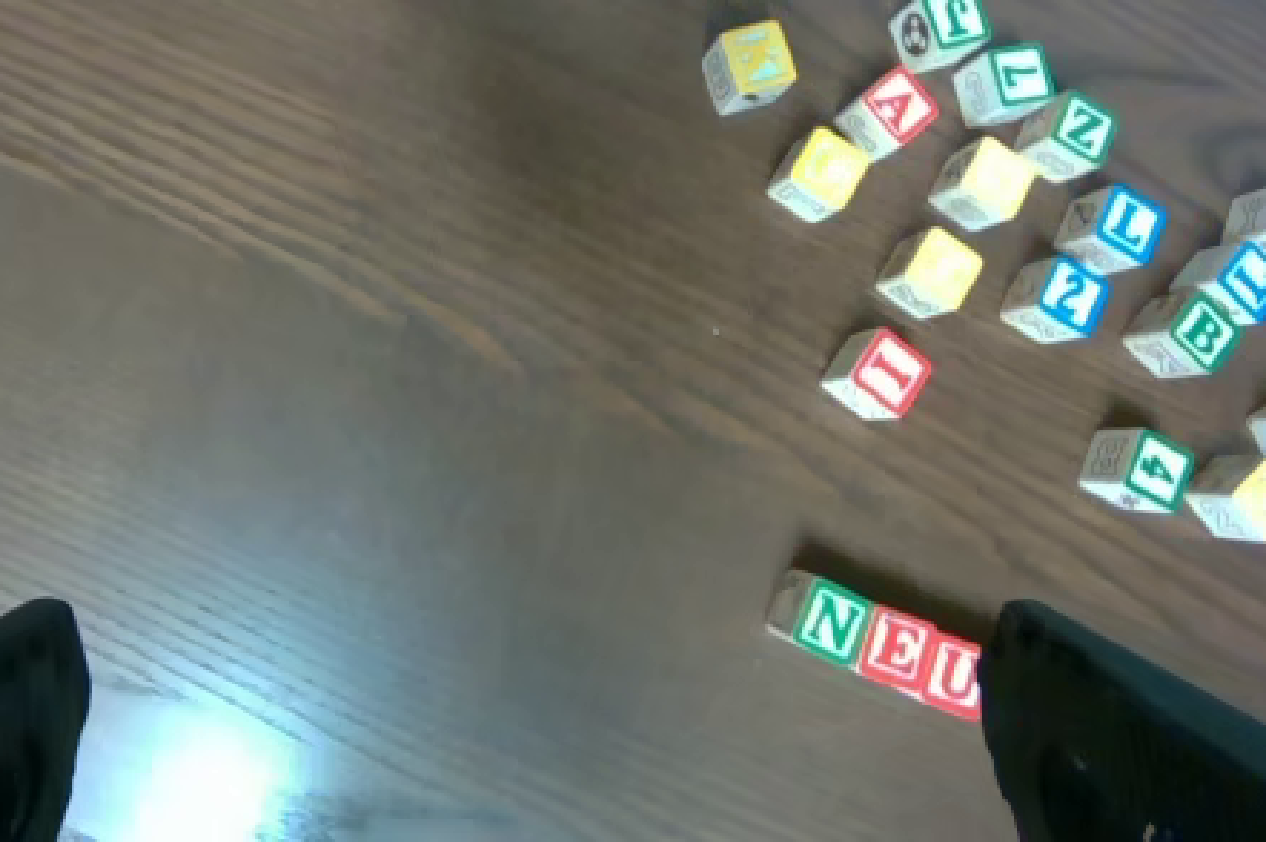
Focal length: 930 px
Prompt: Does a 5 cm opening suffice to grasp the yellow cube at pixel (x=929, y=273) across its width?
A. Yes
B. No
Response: A. Yes

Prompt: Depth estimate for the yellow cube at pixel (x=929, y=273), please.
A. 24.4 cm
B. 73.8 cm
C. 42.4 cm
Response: C. 42.4 cm

